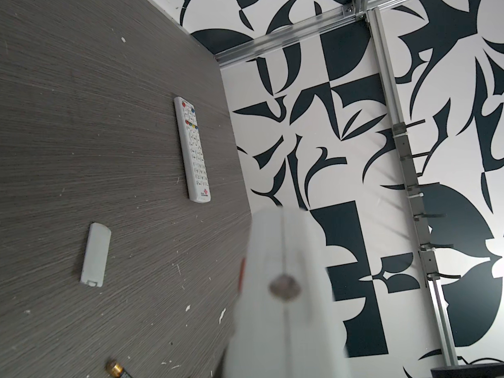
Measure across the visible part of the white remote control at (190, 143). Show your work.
Physical size ≈ 18.4 cm
Opposite edges: (184, 99), (200, 202)
Size in the image = √((200 − 184)² + (202 − 99)²) = 104 px
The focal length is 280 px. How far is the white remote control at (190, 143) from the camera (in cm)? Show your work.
Distance from the camera = focal length × physical size ÷ size in the image = 280 × 18.4 ÷ 104 = 49.5 cm
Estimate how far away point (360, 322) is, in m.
0.814
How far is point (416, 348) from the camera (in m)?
0.785
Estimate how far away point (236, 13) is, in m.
0.674
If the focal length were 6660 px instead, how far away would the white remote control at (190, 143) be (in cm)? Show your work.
Distance from the camera = focal length × physical size ÷ size in the image = 6660 × 18.4 ÷ 104 = 1178.3 cm
